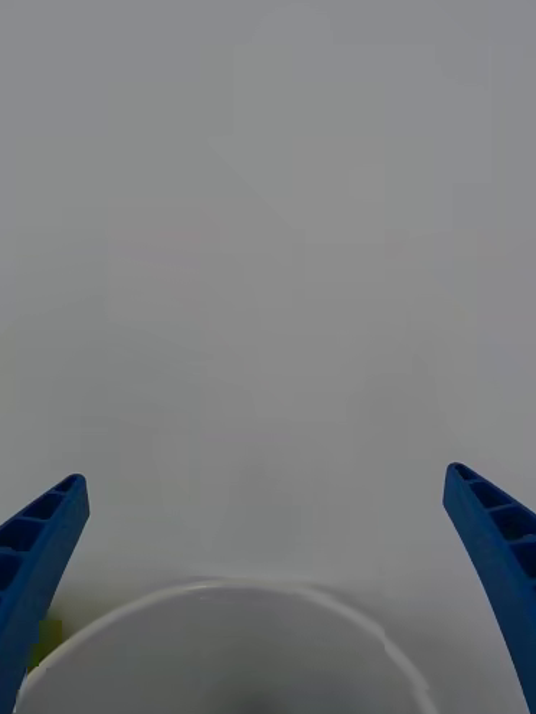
Question: Give the depth of point (304, 451) relative to the camera.
Answer: 0.31 meters

Question: Identify the one closer to the camera: point (430, 53) or point (347, 435).
Answer: point (430, 53)

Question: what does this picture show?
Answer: Two blue gripper fingers frame a plain light gray surface, with the rim of a round white container at the bottom and a bit of something yellow-green beside it.

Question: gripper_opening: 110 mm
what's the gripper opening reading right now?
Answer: The gripper opening reads 110 mm.

Question: I'm trying to tell which is farther from the camera, point (412, 196) or point (363, 577).
Answer: point (363, 577)

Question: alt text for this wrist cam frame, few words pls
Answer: Blue gripper fingers above a white round container

Question: What depth does the camera see the gray bin at pixel (218, 687) at?
Answer: 0.33 meters

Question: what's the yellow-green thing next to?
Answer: It's next to the rim of the white round container, by the left gripper finger.

